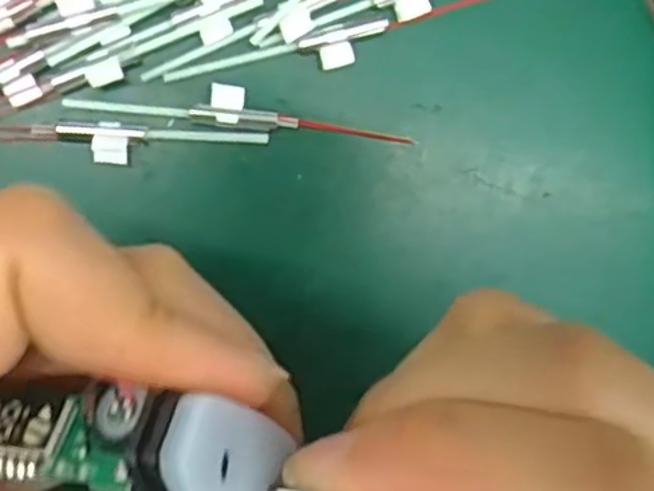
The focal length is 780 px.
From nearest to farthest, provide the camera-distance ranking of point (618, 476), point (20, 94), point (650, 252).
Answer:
point (618, 476), point (20, 94), point (650, 252)

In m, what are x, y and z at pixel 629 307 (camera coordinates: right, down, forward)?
(0.098, 0.020, 0.258)

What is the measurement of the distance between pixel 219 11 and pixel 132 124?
3.7 cm

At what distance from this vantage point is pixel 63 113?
0.197 m

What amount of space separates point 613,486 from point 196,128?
143 millimetres

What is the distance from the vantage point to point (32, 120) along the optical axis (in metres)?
0.197

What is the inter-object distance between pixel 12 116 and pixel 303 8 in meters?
0.079

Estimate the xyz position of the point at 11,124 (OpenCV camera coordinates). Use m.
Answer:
(-0.081, -0.031, 0.195)

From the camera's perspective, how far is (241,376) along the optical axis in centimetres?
11.0

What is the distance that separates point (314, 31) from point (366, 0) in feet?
0.055

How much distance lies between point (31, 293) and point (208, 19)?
0.390ft

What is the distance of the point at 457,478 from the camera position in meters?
0.097

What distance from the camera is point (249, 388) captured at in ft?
0.364

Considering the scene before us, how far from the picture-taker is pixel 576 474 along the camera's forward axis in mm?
94

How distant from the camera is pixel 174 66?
200 millimetres

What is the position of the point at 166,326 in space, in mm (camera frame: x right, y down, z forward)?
(-22, 11, 105)

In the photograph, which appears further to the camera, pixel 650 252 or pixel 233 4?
pixel 650 252

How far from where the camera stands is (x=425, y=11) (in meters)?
0.207

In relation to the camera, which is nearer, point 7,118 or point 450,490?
point 450,490

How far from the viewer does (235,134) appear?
0.204 meters

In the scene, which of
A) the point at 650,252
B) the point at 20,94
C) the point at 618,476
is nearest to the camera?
the point at 618,476

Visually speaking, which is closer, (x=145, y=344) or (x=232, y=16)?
(x=145, y=344)
